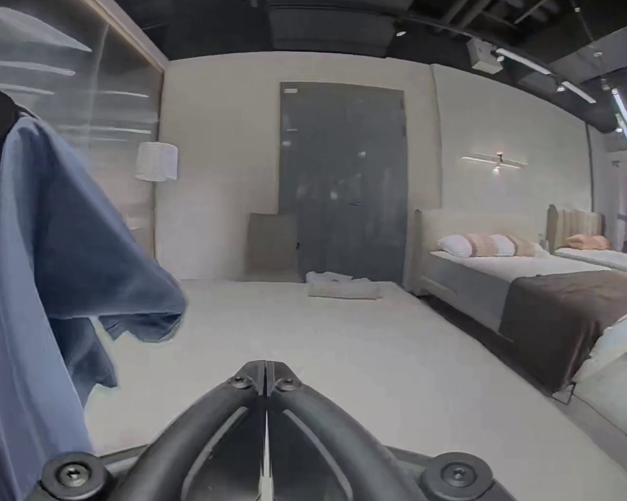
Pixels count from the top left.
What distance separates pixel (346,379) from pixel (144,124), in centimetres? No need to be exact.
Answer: 296 cm.
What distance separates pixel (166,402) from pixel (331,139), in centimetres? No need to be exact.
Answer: 285 cm.
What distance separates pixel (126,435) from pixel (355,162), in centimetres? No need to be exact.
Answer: 295 cm.
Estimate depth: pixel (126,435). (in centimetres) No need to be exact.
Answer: 29 cm.
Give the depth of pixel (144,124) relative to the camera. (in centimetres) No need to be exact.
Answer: 228 cm.
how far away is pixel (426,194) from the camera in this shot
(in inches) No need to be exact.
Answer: 117 in.
